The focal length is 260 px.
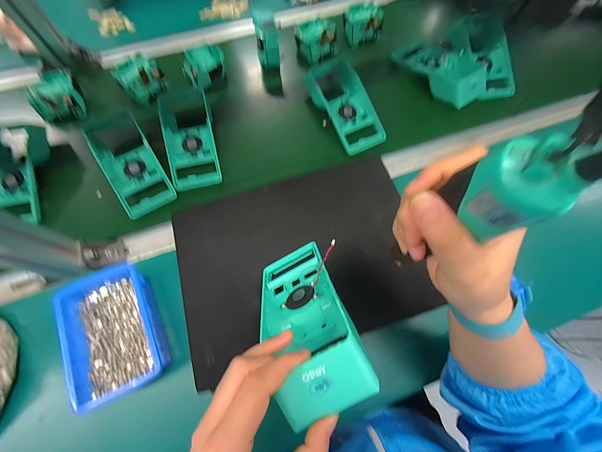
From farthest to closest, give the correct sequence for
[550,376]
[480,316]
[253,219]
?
[253,219], [550,376], [480,316]

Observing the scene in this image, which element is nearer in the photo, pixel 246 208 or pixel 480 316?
pixel 480 316

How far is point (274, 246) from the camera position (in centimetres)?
37.8

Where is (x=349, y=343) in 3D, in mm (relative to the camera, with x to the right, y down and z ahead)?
(37, 90, 199)

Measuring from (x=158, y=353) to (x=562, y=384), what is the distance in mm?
417

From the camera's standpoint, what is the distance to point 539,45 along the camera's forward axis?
865 millimetres

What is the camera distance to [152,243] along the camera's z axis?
0.411m

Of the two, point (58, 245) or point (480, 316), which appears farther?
point (58, 245)

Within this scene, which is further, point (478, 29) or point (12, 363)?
point (478, 29)

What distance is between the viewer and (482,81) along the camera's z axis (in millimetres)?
528

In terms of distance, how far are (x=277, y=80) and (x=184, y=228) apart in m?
0.395

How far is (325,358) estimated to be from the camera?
0.197 m

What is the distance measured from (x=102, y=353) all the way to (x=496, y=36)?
0.866 metres

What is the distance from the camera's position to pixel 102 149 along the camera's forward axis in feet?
1.459

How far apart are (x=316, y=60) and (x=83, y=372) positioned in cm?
64.3

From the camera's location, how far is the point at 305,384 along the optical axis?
0.199 meters

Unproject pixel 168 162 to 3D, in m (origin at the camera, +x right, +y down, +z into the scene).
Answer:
(-0.223, -0.106, 0.439)

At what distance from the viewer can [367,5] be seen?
569 mm

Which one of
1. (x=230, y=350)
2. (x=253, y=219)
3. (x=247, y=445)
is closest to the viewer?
(x=247, y=445)

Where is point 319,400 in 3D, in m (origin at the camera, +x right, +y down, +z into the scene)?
(0.014, 0.133, 0.199)

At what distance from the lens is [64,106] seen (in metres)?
0.484

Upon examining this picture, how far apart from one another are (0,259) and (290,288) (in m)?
0.311

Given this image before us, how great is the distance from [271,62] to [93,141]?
0.356 metres
